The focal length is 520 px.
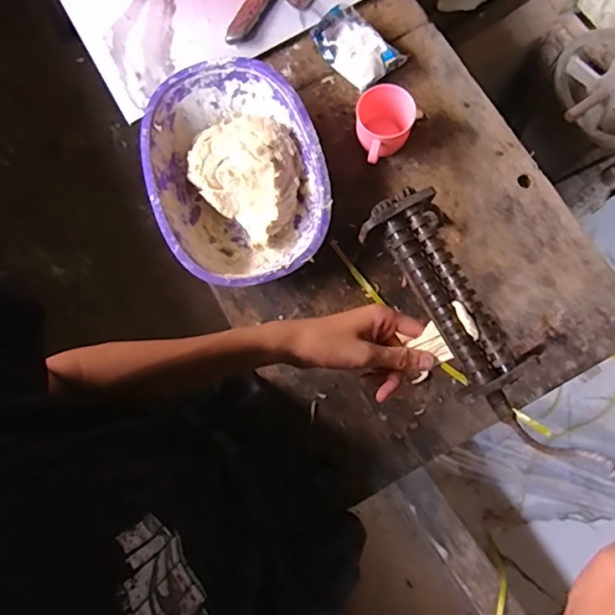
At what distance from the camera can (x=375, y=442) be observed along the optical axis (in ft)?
2.122

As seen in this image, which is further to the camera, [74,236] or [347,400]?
[74,236]

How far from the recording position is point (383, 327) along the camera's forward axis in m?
0.473

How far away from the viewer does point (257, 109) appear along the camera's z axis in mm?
730

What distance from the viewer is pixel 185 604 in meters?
0.303

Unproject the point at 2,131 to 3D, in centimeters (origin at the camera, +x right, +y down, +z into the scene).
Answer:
(-100.7, -58.1, 170.3)

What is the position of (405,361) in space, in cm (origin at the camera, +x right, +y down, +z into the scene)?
(8.7, 4.8, 46.2)

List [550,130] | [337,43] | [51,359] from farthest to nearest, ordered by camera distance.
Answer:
[550,130] > [337,43] > [51,359]

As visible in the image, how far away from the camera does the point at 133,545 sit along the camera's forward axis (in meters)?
0.284

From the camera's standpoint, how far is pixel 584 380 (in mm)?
1470

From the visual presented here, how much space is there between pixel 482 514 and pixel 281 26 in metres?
1.298

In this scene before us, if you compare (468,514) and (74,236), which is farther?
(74,236)

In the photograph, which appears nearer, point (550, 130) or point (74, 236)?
point (550, 130)

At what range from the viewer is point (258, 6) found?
0.753 m

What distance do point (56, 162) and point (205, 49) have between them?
3.852ft

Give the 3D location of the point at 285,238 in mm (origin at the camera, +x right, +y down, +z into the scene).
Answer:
(-30, -93, 698)

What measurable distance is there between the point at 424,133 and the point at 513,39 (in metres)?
0.436

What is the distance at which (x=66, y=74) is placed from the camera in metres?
1.730

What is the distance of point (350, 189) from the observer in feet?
2.328

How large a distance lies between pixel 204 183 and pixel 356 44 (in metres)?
0.294

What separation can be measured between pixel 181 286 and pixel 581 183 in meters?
1.044

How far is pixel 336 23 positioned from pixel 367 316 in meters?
0.491

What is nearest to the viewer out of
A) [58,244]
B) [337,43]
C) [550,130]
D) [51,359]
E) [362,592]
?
[51,359]
